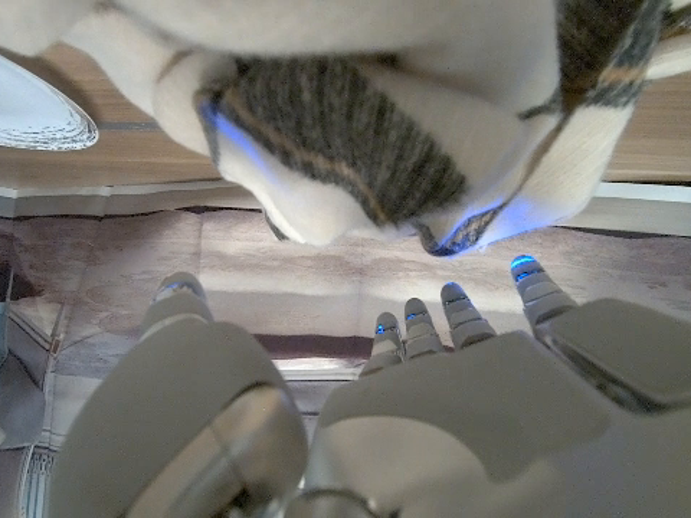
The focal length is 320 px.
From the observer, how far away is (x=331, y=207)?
0.116 metres

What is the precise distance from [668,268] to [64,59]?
0.654 m

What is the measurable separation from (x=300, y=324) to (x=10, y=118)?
0.378 metres

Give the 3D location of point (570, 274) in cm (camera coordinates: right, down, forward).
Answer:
(29.6, 1.9, 42.9)

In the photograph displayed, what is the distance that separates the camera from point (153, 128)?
1.086 feet

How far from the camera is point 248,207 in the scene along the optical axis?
0.452 m

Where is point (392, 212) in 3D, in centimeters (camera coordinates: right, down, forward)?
(1.4, -1.3, 9.6)

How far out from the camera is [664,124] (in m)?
0.278

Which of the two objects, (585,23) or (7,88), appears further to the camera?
(7,88)

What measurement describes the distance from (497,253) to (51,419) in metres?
0.705

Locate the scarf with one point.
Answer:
(350, 128)

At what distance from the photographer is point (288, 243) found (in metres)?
0.460

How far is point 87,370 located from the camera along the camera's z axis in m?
0.469

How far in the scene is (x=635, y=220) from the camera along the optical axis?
41.3cm

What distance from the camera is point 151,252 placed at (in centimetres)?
47.7

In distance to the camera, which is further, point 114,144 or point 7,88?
point 114,144

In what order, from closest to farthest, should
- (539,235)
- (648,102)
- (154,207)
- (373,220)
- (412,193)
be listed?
(412,193)
(373,220)
(648,102)
(539,235)
(154,207)

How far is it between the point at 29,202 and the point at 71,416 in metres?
0.396
